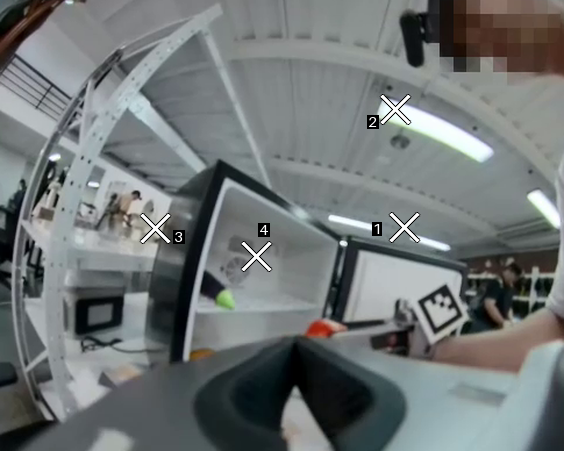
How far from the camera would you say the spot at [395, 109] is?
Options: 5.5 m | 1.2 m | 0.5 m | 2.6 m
1.2 m
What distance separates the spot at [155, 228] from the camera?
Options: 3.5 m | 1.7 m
3.5 m
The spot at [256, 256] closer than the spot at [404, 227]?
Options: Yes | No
Yes
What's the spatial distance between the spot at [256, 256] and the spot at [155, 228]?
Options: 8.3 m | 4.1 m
4.1 m
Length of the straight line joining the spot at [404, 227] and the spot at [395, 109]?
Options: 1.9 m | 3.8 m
3.8 m
